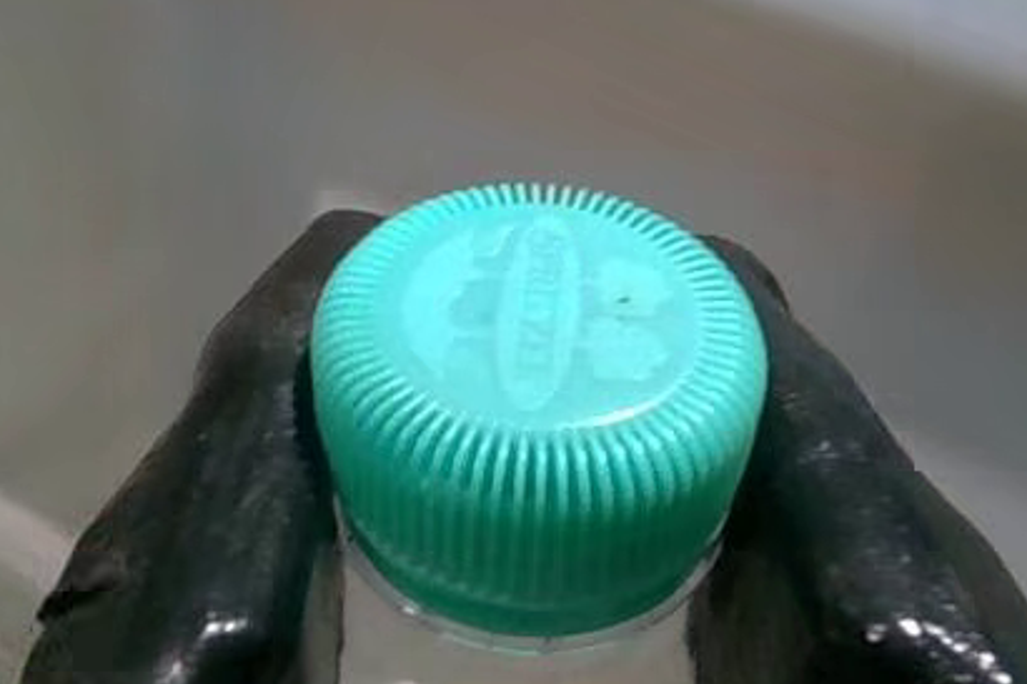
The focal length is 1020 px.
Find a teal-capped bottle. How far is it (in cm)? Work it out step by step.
Position in the image: (542, 359)
Edge pixels: (346, 527), (720, 527)
Size in pixels = 720 − 346 = 374 px
True size ≈ 2.5 cm
Depth = focal length × true size ÷ size in pixels = 1020 × 2.5 ÷ 374 = 6.8 cm
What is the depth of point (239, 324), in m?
0.07
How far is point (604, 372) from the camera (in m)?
0.07
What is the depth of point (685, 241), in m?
0.08
